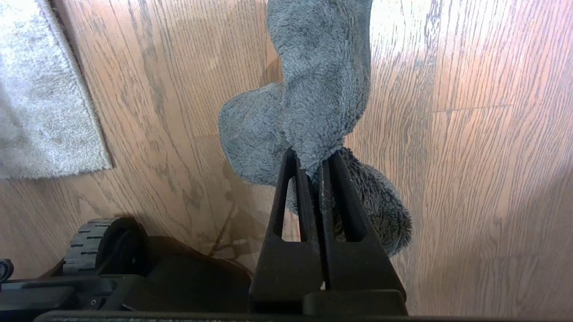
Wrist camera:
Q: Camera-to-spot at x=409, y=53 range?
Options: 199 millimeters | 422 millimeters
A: 422 millimeters
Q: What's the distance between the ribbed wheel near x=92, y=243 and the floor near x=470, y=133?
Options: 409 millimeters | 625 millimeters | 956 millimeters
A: 625 millimeters
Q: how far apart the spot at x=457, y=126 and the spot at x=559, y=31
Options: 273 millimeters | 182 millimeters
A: 182 millimeters
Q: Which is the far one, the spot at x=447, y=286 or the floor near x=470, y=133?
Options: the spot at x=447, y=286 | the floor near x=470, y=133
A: the spot at x=447, y=286
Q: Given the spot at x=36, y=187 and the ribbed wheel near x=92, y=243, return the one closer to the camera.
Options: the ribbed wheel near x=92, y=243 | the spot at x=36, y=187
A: the ribbed wheel near x=92, y=243
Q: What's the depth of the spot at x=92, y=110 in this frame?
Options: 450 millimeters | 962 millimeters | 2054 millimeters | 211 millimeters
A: 450 millimeters
